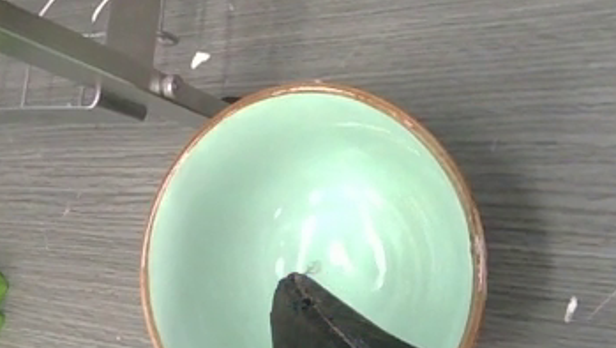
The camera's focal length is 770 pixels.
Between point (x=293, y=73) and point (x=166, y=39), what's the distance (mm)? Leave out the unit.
56

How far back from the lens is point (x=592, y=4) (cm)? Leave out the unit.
28

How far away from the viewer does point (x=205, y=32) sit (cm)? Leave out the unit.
35

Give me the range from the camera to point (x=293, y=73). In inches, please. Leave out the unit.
13

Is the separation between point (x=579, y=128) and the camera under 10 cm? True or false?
false

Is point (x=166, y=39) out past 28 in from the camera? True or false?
false

